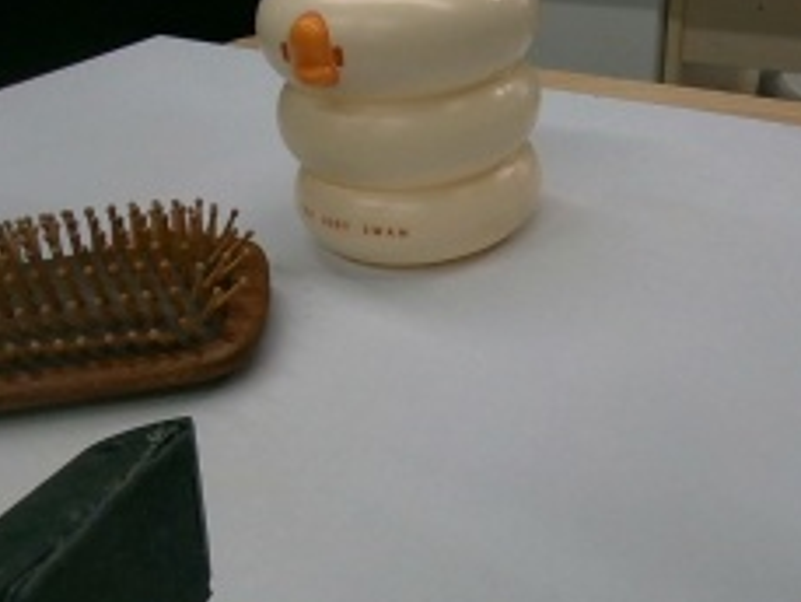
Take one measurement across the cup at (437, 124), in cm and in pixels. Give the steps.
True size ≈ 9.4 cm
Edge pixels: (281, 124), (533, 124)
Size in the image = 533 - 281 = 252 px
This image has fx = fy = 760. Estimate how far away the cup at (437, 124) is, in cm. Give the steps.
Depth = focal length · true size / size in the image = 760 · 9.4 / 252 = 28.3 cm
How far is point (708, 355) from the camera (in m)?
0.245
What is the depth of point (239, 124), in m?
0.452
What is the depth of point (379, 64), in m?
0.248
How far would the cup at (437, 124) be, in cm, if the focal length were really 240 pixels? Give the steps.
Depth = focal length · true size / size in the image = 240 · 9.4 / 252 = 9.0 cm
